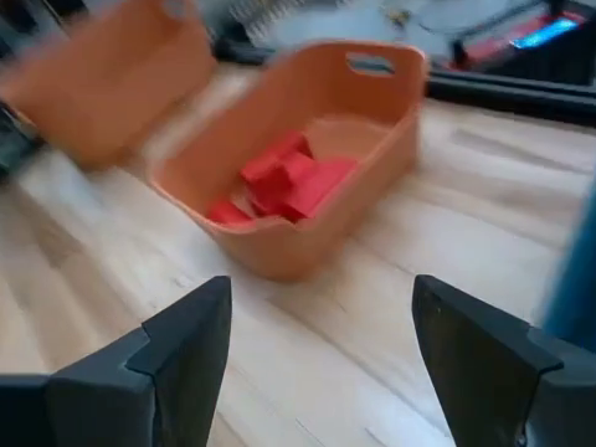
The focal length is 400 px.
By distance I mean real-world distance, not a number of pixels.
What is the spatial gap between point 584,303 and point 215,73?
532 mm

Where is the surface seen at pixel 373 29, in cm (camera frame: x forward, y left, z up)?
(239.1, -44.1, 114.7)

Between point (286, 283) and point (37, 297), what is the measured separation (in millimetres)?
263

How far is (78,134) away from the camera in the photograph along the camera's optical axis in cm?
46.0

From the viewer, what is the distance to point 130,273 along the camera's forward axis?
363mm

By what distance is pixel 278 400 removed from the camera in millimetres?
245

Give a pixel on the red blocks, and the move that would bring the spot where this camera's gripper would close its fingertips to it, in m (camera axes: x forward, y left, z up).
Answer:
[288,180], offset (0.209, 0.013, 0.053)

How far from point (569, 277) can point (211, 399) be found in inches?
7.05

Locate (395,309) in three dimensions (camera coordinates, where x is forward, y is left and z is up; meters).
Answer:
(0.261, -0.062, -0.056)

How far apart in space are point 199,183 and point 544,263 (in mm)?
264

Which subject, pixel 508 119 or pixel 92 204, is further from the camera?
pixel 92 204

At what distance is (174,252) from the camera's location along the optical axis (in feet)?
1.194

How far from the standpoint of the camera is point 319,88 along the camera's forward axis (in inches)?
16.25

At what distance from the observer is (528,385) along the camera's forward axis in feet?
0.208

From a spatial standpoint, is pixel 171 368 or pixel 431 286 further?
pixel 431 286

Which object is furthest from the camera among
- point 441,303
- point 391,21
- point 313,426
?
point 391,21

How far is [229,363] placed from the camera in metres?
0.273

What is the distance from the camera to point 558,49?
116.7 cm
